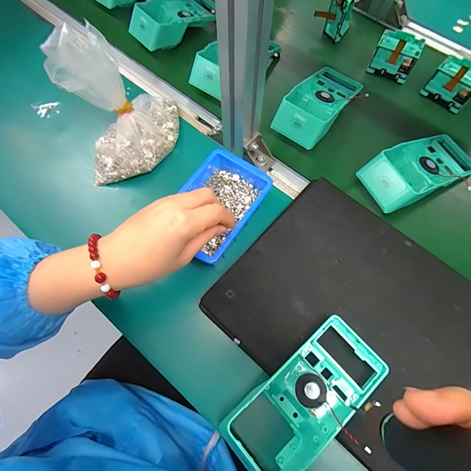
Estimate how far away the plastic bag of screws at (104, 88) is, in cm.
40.5
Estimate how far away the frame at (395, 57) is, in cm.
52.4
